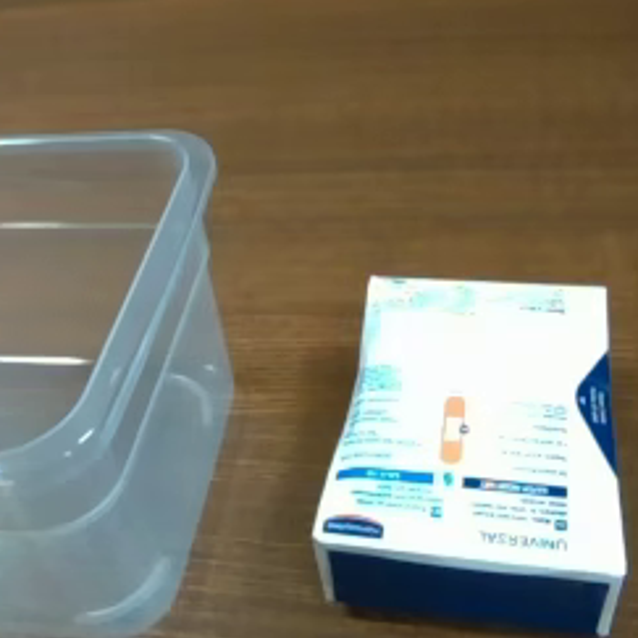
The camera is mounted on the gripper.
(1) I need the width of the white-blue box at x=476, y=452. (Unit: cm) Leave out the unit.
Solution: 7.5
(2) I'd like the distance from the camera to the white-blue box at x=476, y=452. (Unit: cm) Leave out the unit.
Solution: 23.5
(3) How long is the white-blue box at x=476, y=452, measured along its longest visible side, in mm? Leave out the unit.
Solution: 106
